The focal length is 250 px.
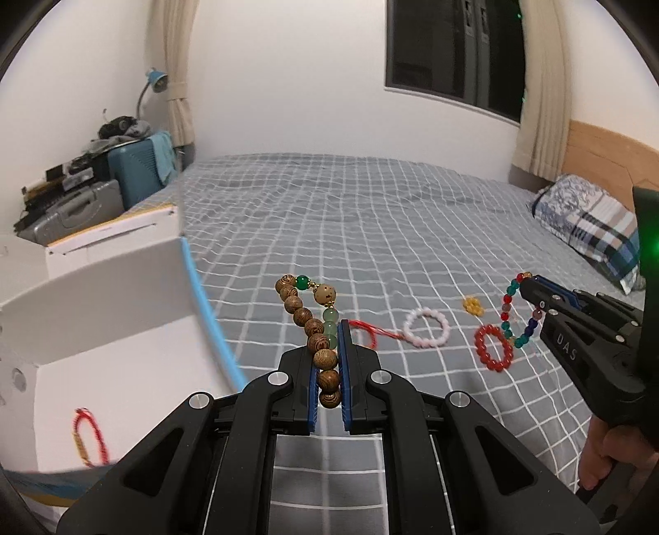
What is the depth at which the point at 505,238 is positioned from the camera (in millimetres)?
651

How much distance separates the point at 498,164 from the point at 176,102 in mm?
1686

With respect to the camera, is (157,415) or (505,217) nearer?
(157,415)

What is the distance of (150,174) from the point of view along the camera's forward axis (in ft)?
2.728

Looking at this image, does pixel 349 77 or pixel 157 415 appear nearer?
pixel 157 415

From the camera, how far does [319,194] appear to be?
0.825 m

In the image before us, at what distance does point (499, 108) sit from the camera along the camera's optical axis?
3.100ft

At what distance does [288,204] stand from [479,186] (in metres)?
0.891

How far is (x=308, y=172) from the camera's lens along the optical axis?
3.199ft

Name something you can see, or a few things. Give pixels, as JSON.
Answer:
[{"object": "open box", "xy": [102, 313]}, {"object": "wooden bead bracelet", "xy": [315, 330]}]

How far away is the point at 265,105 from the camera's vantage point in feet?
3.233

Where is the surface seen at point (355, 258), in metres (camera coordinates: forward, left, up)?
(0.482, -0.052, 0.024)

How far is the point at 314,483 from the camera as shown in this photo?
0.158 meters

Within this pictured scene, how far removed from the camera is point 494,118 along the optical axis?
3.072 feet

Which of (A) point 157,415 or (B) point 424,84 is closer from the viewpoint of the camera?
(A) point 157,415

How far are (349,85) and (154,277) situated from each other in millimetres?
1135

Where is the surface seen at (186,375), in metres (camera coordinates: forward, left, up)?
(0.236, 0.160, -0.119)

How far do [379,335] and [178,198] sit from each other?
0.820 m
